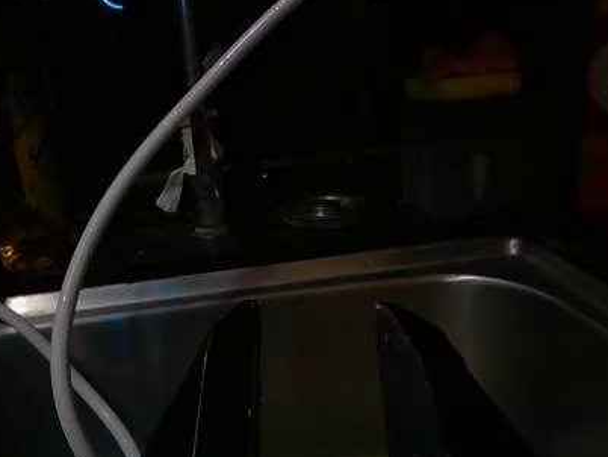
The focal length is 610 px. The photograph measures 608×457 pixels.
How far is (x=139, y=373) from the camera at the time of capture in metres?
0.483

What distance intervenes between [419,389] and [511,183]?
0.496 meters

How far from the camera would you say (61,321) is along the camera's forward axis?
0.356 m

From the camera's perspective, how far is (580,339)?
42.9cm

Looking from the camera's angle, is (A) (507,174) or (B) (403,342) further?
(A) (507,174)

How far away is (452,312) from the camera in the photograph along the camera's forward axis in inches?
20.03

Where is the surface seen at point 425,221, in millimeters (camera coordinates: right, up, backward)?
(109, 7, -559)

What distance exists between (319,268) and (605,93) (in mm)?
264

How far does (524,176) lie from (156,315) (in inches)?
13.32

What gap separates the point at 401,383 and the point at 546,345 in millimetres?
403

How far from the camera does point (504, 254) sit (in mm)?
526

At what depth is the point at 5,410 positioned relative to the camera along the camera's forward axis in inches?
18.27

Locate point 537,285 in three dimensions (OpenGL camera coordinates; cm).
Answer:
(17.8, -4.3, -47.7)

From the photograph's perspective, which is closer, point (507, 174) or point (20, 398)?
point (20, 398)

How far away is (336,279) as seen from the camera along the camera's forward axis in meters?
0.504

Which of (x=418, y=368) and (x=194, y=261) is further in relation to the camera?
(x=194, y=261)

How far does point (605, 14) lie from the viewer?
483mm

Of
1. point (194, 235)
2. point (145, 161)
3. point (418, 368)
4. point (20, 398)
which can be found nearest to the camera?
point (418, 368)

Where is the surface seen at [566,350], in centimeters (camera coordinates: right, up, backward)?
(18.4, -8.6, -44.1)

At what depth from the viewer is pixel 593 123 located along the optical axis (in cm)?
50.4

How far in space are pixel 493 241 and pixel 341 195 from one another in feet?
0.468

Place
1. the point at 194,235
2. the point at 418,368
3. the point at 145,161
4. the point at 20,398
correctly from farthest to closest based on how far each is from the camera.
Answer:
the point at 194,235, the point at 20,398, the point at 145,161, the point at 418,368

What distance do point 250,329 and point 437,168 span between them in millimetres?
470
